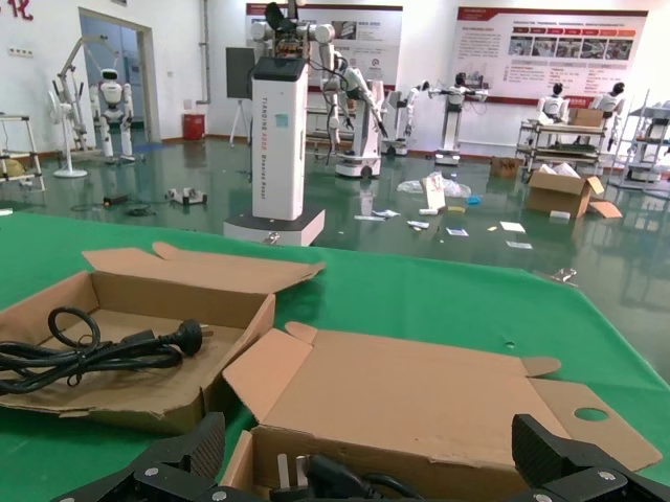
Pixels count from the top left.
Need to know if the point at (611,99) is further from the camera than the point at (463,120).
no
nearer the camera? the point at (117,54) or the point at (56,452)
point at (56,452)
Estimate the distance between the camera and the point at (366,218). (in feet) Round it. Number only.
13
Distance of the point at (170,266) from camera < 1 ft?
no
How far back from the lens is the point at (161,132), in feet? Round it. Number only.
22
For the log: distance between the point at (117,54) and the point at (56,452), in feet? Round it. Number only.
23
